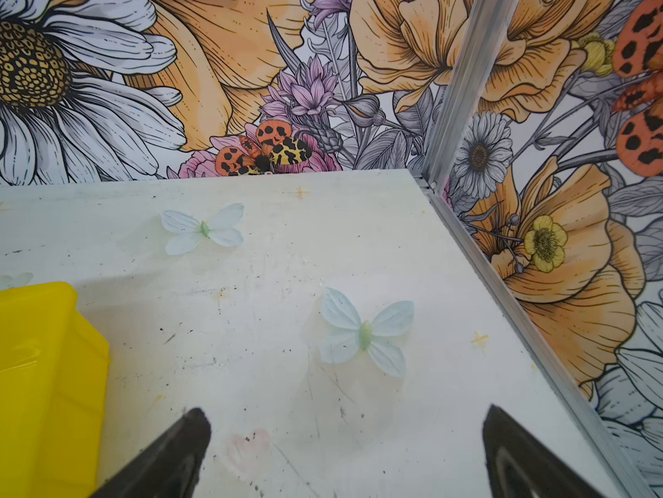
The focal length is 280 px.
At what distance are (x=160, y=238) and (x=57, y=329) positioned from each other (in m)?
0.178

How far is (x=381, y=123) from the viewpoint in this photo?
0.466 metres

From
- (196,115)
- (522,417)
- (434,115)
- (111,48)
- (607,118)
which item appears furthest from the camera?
(434,115)

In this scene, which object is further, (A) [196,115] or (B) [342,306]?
(A) [196,115]

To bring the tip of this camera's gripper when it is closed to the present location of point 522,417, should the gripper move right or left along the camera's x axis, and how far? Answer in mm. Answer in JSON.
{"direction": "right", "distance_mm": 170}

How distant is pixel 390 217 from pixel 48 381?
14.44 inches

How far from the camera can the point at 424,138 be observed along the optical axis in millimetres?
503

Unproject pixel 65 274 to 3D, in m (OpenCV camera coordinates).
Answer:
(-0.283, 0.026, 0.312)

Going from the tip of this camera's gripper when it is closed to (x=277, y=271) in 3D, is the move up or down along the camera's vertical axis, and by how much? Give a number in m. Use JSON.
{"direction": "up", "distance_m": 0.028}

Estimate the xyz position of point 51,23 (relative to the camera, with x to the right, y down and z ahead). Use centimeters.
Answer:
(-29.8, -22.6, 32.4)

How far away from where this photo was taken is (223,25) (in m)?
0.348

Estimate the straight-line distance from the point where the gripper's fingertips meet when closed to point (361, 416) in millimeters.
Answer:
164

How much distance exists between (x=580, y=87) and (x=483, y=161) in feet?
0.491

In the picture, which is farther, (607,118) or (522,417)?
(607,118)

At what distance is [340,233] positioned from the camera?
38.1 cm

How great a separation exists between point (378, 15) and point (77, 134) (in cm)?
42.5

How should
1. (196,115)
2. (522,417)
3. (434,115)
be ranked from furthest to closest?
(434,115)
(196,115)
(522,417)

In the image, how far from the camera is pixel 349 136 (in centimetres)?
47.1

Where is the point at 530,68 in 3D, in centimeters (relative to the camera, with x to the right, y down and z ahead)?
(24.5, -20.6, 33.6)

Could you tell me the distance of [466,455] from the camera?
0.216m

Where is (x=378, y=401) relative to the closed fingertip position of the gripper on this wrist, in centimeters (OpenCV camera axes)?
(3.8, 7.3, 14.9)

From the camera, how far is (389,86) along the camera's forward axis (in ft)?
1.406

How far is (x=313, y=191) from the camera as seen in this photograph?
438 mm

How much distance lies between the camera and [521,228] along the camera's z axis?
1.217ft

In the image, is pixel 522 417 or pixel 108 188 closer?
pixel 522 417

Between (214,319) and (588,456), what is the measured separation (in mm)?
357

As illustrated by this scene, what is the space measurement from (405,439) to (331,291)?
150mm
